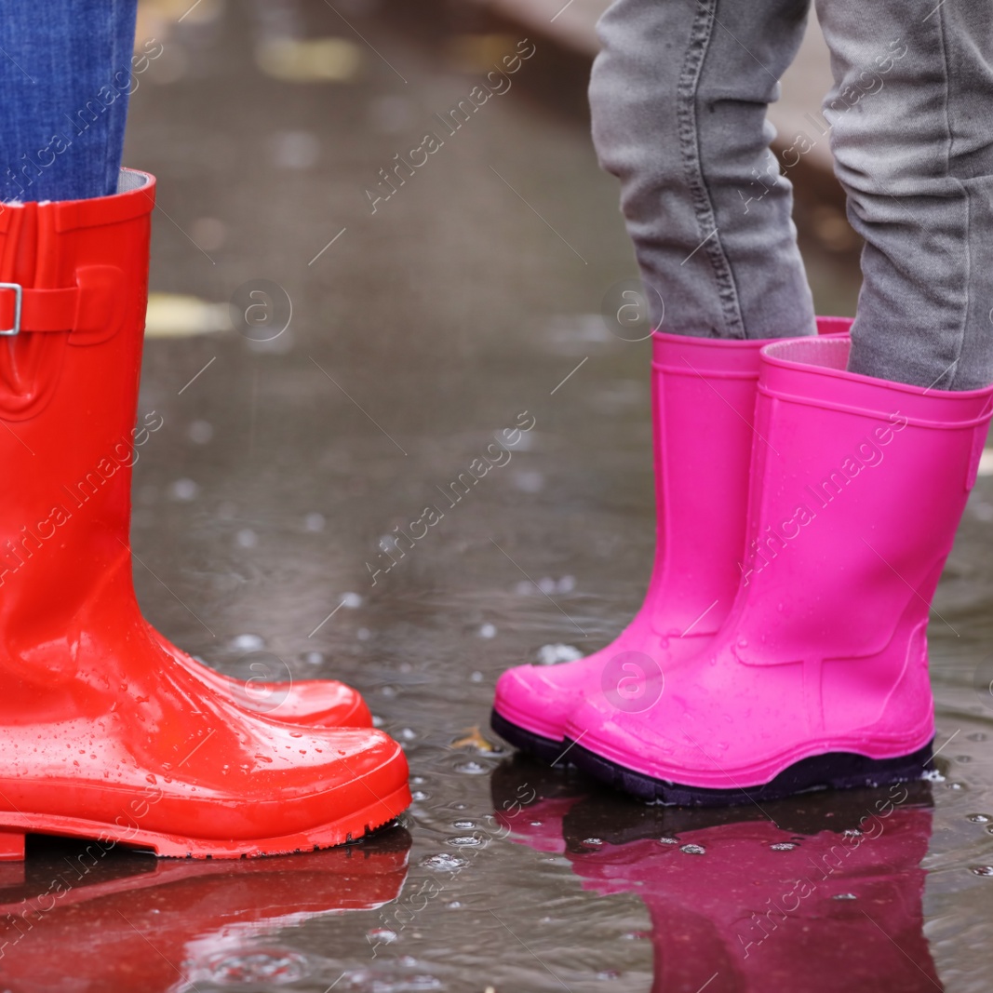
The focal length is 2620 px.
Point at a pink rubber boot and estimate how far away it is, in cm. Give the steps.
Pixel: (811, 597)
Edge pixels: (714, 803), (915, 387)
Apparent size = √((915 - 714)² + (803 - 387)²) = 462 px
Physical size ≈ 25.3 cm
Depth = focal length × physical size / apparent size = 2620 × 25.3 / 462 = 143.5 cm
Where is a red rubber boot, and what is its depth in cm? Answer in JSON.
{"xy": [66, 608], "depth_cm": 134.2}
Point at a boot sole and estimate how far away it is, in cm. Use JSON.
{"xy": [14, 831], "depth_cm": 133.7}
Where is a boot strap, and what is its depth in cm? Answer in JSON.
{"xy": [19, 302], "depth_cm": 127.3}
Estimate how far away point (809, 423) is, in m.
1.42
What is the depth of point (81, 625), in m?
1.35
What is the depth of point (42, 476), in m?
1.31
